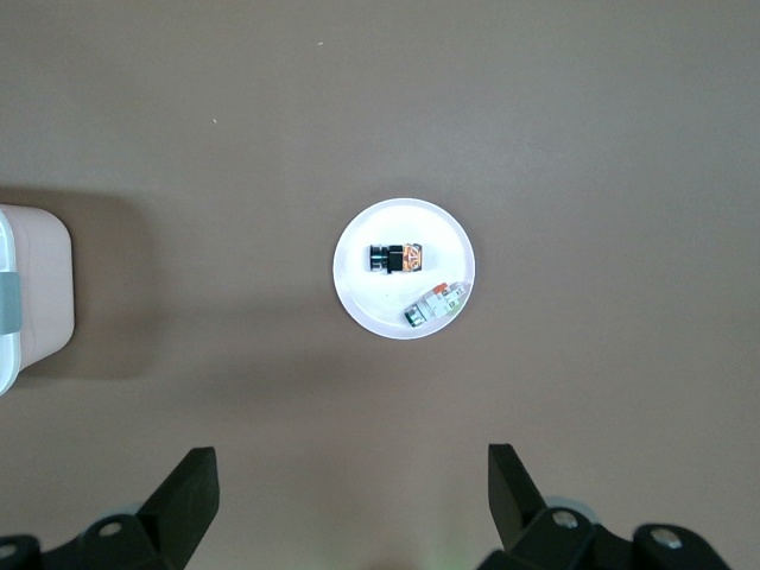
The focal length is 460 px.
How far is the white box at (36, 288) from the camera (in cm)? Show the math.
True span ≈ 18.9 cm
Edge pixels: (36, 208), (36, 361)
Apparent span = 361 - 208 = 153 px
Distance = focal length * true span / apparent span = 460 * 18.9 / 153 = 56.8 cm
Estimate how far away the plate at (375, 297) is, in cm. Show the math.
True span ≈ 18.4 cm
Edge pixels: (403, 198), (403, 339)
Apparent span = 339 - 198 = 141 px
Distance = focal length * true span / apparent span = 460 * 18.4 / 141 = 60.0 cm
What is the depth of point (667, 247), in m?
0.607
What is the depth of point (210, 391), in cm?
64.1
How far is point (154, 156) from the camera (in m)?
0.598
